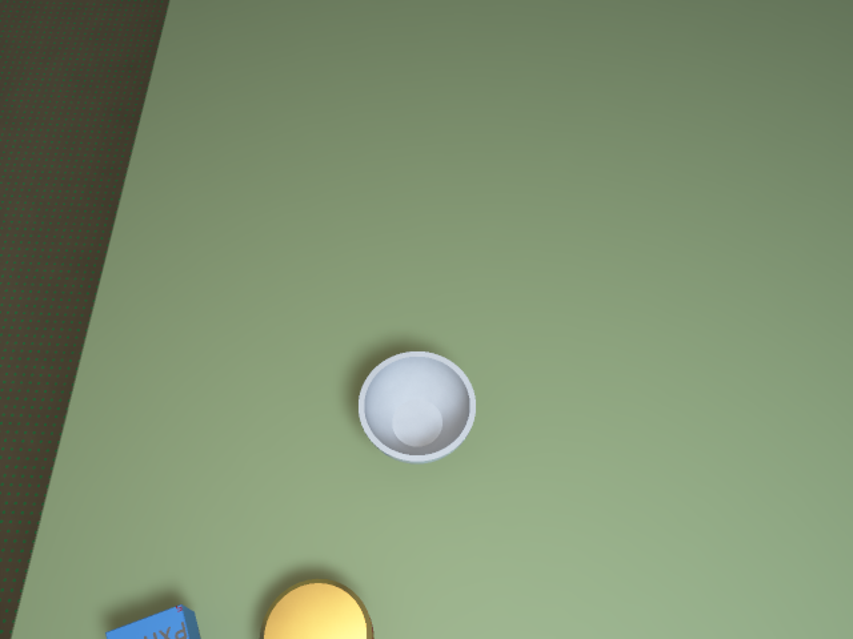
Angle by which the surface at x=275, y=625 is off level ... 1°
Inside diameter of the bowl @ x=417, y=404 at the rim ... 0.09 m
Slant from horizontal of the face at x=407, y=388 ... 51°
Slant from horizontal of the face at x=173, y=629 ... 0°
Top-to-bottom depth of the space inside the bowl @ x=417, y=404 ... 0.04 m
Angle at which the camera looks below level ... 63°
